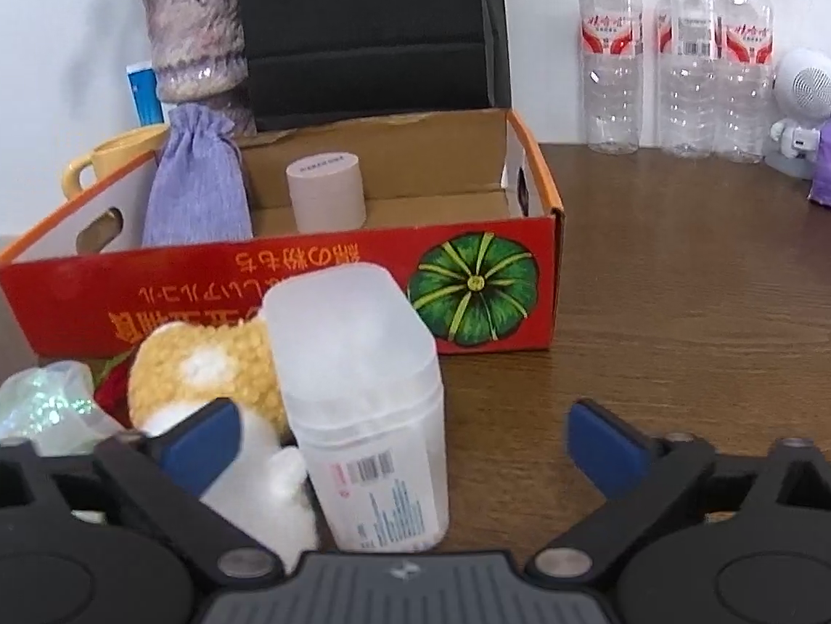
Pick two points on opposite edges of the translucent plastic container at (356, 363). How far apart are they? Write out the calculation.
True span: about 4.0 cm
Edge pixels: (292, 429), (443, 393)
Apparent span = sqrt((443 - 292)^2 + (429 - 393)^2) = 155 px
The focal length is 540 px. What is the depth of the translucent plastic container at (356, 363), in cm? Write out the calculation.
Distance from the camera = focal length * true span / apparent span = 540 * 4.0 / 155 = 13.9 cm
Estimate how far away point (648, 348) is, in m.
0.251
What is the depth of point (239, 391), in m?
0.183
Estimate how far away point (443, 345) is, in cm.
25.8
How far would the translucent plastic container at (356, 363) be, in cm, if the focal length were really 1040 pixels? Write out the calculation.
Distance from the camera = focal length * true span / apparent span = 1040 * 4.0 / 155 = 26.8 cm
